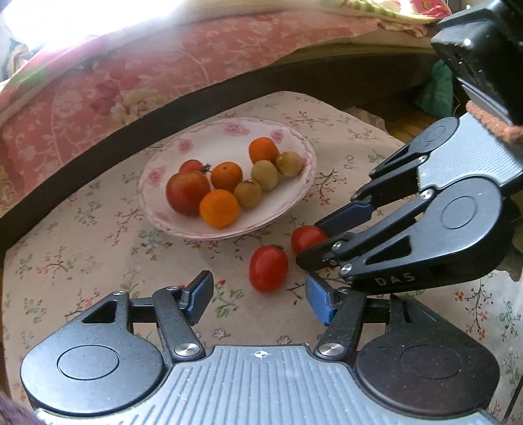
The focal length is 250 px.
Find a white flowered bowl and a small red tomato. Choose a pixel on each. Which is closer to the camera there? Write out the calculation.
White flowered bowl: pixel (220, 141), depth ≈ 29.4 cm
Small red tomato: pixel (306, 236), depth ≈ 18.5 cm
Comparison: 18.5 < 29.4
Answer: small red tomato
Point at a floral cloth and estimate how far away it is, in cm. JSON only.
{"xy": [97, 245], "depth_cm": 22.5}
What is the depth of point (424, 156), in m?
0.127
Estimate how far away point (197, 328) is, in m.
0.169
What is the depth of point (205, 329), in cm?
16.8
